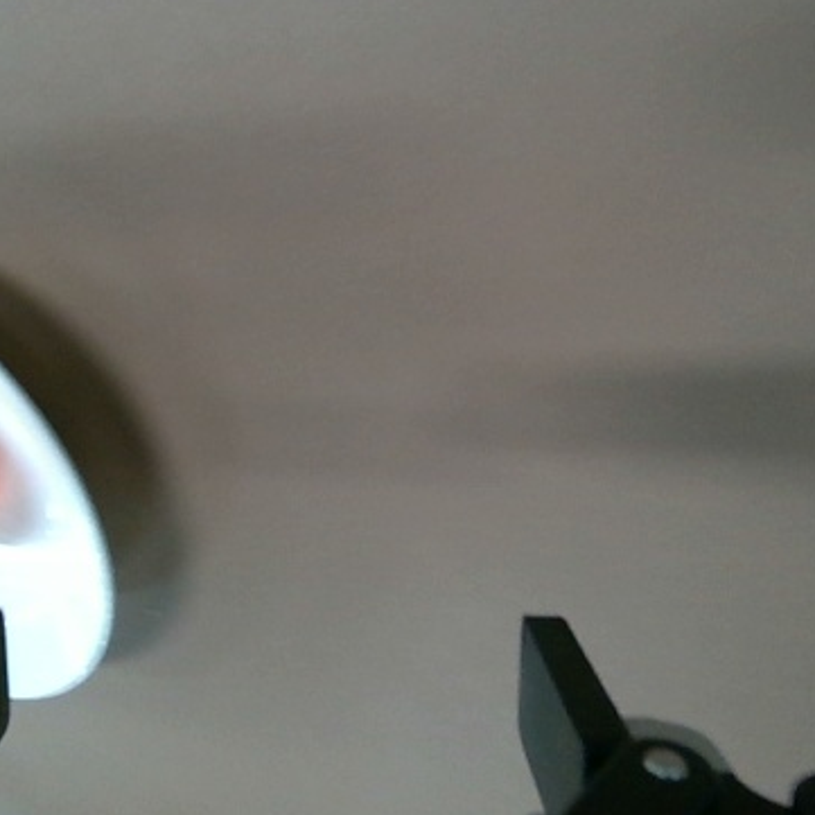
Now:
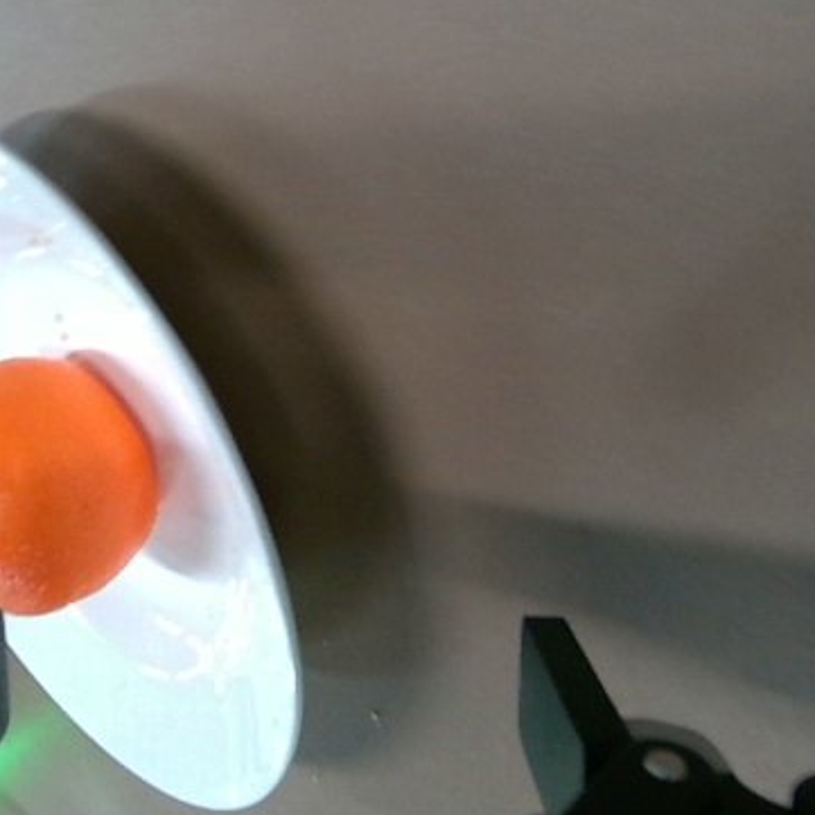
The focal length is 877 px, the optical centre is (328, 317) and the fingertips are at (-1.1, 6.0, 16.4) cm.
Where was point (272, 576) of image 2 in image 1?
[93, 534]
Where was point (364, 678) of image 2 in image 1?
[145, 588]
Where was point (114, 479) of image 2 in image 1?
out of view
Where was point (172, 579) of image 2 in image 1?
out of view
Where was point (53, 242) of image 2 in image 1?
out of view
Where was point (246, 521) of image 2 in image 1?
[73, 492]
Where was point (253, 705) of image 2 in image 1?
[65, 626]
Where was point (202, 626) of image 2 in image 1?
[21, 577]
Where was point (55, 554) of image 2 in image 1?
out of view
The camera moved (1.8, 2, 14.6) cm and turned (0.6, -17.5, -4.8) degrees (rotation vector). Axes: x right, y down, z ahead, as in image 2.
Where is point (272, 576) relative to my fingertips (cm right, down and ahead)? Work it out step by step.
Match in image 1: (93, 534)
Lens distortion: small
Corrected for the turn = (93, 534) rotated by (-0.6, 17.5, 4.8) degrees = (349, 527)
Shift in x = 349 - 272 = 77 px
Pixels from centre = 349 - 328 = 21 px
Depth = (focal length · move right - pixels from centre · move ahead) / shift = (877 · 1.8 - 21 · 14.6) / 77 = (1578.6 - 306.6) / 77 = 1272 / 77 = 16.5 cm
Right of the camera = (x - centre x) · depth / focal length = (272 - 328) · 16.5 / 877 = -1.1 cm
Down from the camera = (y - centre y) · depth / focal length = (576 - 317) · 16.5 / 877 = 4.9 cm
Offset = (right, down, depth) - fingertips = (-1.1, 4.9, 16.5) - (-1.1, 6.0, 16.4) = (0.0, -1.1, 0.1) cm
Would the fingertips close on that exact spot? maybe
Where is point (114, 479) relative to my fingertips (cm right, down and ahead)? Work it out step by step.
Match in image 1: out of view, so can't triangulate
Depth ≈ 24.0 cm
Right of the camera = (x - centre x) · depth / focal length = (114 - 328) · 24.0 / 877 = -5.9 cm
Down from the camera = (y - centre y) · depth / focal length = (479 - 317) · 24.0 / 877 = 4.4 cm
Offset = (right, down, depth) - fingertips = (-5.9, 4.4, 24.0) - (-1.1, 6.0, 16.4) = (-4.8, -1.6, 7.6) cm
Would the fingertips close on that exact spot? no
